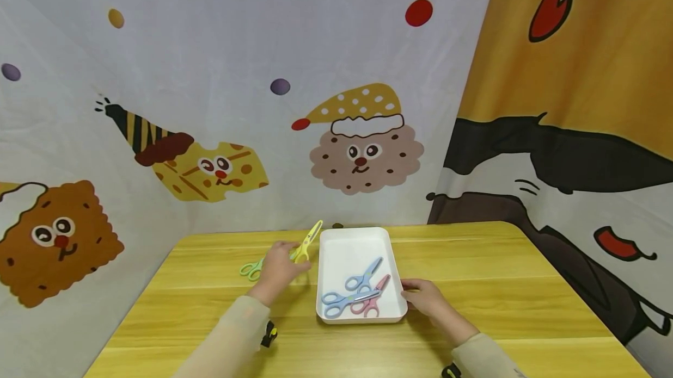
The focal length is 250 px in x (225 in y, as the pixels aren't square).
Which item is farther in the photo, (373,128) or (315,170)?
(315,170)

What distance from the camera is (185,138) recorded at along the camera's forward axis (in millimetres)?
553

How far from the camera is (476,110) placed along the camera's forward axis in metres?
0.546

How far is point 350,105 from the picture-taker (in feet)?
1.697

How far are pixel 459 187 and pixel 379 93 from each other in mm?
367

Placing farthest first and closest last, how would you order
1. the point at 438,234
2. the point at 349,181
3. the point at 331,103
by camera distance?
the point at 438,234 > the point at 349,181 > the point at 331,103

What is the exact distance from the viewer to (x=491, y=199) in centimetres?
73.5

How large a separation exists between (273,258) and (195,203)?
0.340 meters

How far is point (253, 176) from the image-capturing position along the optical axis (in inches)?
24.64

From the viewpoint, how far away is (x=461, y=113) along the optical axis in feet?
1.797

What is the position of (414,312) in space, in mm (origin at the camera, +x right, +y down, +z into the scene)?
(170, 299, 558)

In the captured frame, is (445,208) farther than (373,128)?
Yes

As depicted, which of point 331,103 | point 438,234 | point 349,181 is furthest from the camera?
point 438,234

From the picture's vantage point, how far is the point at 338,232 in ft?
2.377

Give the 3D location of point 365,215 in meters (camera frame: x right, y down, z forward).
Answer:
(0.084, 0.086, 0.754)

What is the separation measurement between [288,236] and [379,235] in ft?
0.855

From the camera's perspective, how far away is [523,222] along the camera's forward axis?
737 mm

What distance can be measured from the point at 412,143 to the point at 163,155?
0.570 meters

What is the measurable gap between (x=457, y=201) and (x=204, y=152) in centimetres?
67.9

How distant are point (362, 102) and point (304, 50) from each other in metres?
0.149

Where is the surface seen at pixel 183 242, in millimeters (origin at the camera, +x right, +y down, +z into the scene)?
(-447, 172, 739)

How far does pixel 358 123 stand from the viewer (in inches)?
21.55

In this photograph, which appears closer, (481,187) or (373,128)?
(373,128)
